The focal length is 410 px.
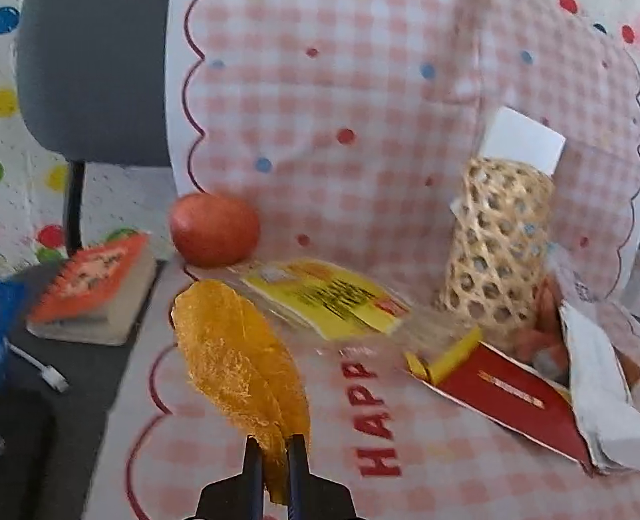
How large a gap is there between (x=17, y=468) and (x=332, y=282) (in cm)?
24.7

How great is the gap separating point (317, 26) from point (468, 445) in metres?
0.335

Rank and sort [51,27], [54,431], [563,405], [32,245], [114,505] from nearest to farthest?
[114,505]
[54,431]
[563,405]
[51,27]
[32,245]

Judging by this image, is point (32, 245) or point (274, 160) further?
point (32, 245)

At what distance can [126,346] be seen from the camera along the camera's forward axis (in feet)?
0.809

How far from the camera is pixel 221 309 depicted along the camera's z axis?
0.388 ft

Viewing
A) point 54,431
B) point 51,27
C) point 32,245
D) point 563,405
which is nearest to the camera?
point 54,431

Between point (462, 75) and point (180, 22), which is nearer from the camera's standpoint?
point (180, 22)

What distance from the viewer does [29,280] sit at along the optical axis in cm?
28.0

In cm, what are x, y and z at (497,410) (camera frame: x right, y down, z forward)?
(11.5, 8.8, 22.8)

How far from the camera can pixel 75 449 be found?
169 mm

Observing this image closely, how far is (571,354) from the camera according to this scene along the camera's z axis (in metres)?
0.258

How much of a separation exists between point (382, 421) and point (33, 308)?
0.834 feet

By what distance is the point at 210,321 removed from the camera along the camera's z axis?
114 millimetres

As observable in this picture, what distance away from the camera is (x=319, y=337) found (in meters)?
0.281

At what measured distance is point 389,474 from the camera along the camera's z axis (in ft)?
0.616

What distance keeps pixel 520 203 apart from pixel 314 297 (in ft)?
0.526

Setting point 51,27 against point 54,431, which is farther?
point 51,27

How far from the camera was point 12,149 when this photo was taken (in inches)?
15.81

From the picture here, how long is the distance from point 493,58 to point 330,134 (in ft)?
0.618

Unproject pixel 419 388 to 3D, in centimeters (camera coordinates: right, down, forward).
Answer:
(6.4, 7.8, 24.4)

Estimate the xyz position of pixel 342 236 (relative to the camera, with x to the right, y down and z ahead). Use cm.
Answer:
(2.3, -2.3, 40.3)

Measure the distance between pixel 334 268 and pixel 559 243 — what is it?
0.302 m
